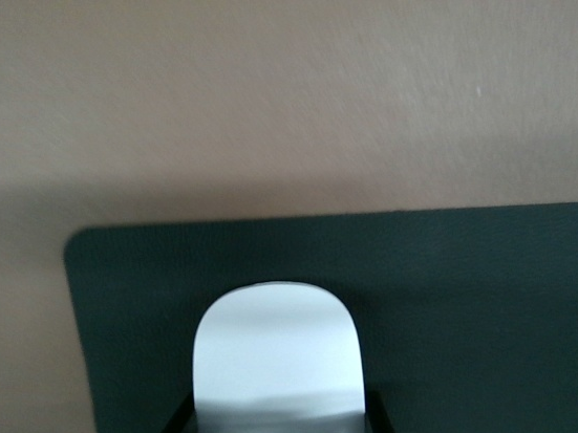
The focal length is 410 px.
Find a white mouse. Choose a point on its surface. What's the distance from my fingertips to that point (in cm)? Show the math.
Where the fingertips would meet: pixel (285, 409), depth ~ 16.4 cm
White mouse: pixel (278, 372), depth ~ 14.4 cm
Ahead = object depth - fingertip depth = 14.4 - 16.4 = -2.0 cm
Right of the fingertips ~ -0.1 cm
Down from the fingertips ~ -2.1 cm
Straight-line distance = sqrt(ahead**2 + right**2 + down**2) = sqrt((-2.0)**2 + (-0.1)**2 + (-2.1)**2) = 2.9 cm
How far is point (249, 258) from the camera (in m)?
0.14
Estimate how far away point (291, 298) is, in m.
0.14
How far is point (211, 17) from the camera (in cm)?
12.5
